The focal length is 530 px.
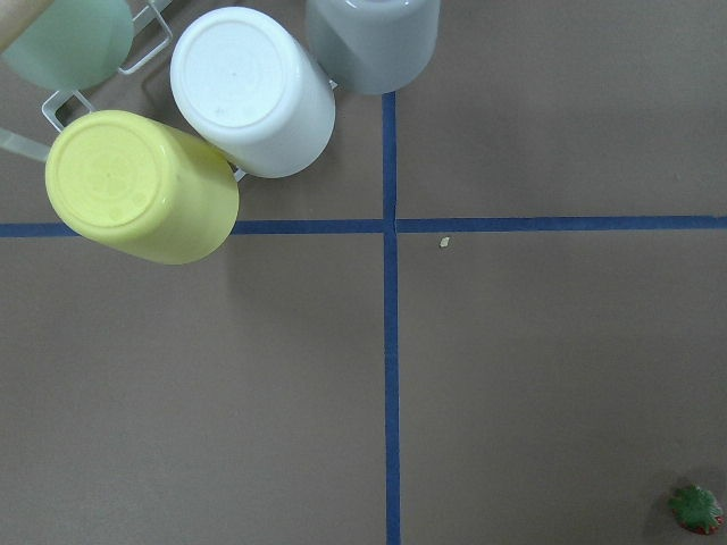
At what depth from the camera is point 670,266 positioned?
37.6 centimetres

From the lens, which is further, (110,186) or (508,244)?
(508,244)

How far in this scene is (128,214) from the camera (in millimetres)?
222

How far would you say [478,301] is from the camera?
1.240 feet

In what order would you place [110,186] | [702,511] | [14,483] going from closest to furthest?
[110,186] → [702,511] → [14,483]

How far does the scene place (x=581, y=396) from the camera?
0.378 metres

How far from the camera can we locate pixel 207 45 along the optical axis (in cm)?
22.2

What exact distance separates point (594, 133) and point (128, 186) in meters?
0.311

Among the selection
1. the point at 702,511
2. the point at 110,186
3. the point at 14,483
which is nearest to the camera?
the point at 110,186

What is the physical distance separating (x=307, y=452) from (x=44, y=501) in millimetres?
195

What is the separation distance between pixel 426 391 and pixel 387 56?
22.7 cm

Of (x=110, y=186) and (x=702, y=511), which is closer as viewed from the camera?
(x=110, y=186)

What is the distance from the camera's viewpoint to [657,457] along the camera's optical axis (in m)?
0.377

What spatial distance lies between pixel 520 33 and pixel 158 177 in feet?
0.928

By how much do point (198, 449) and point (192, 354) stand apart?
0.224 feet

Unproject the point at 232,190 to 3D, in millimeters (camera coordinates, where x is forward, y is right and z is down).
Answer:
(292, -73, -47)

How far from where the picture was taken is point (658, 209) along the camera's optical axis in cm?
37.6

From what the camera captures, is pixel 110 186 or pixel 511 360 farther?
pixel 511 360

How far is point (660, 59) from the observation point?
1.231 feet

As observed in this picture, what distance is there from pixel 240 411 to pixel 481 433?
173mm

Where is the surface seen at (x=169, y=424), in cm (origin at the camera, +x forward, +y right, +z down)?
(38.1, -14.0, 10.7)

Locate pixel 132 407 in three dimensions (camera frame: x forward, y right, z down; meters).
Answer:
(0.381, -0.167, 0.095)

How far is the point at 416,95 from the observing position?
37.7cm
